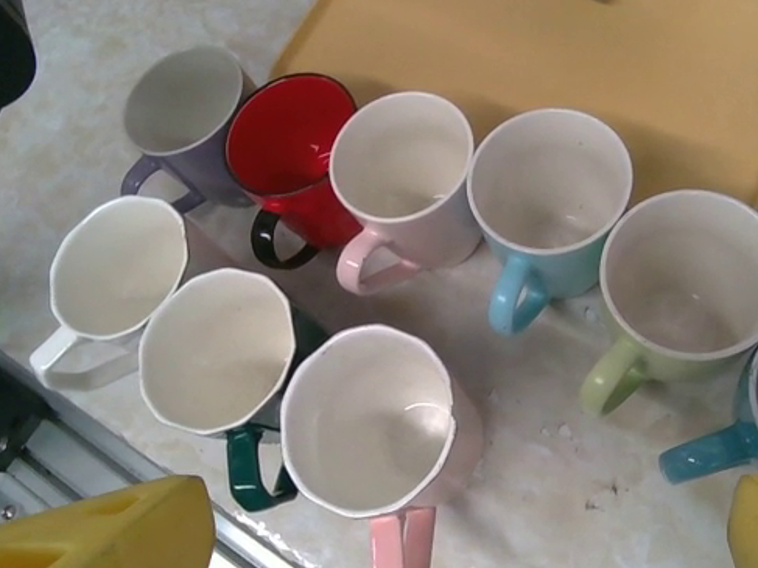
Determine if the end effector, advanced 30 cm along its pointing direction, would still be short of the white mug at pixel <382, 434>. (Y/N)
=> N
For alignment with the pink handle at pixel <399, 536>, how should the TCP move sideways and vertically in the tool frame? A rough figure will do.
=> 3 cm left; 14 cm down
Q: how far are the fingertips from the blue handle at pixel <509, 315>? A rough figure will do.
=> 21 cm
tcp to the pink handle at pixel <399, 536> along the approach axis, how far
A rough figure will do.
=> 12 cm
Please report the left/right offset of the white mug at pixel <382, 434> from the gripper. A rough figure will do.
=> 5 cm left
